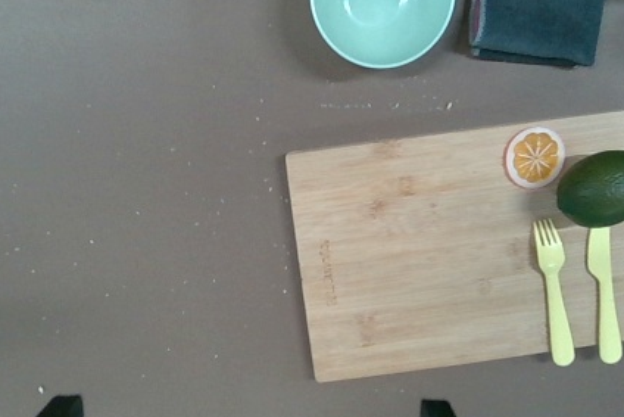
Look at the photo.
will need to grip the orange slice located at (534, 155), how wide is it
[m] Something like 0.056m.
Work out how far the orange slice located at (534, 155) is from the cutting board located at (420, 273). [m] roughly 0.155m
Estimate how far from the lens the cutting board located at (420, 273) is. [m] Approximately 0.559m.
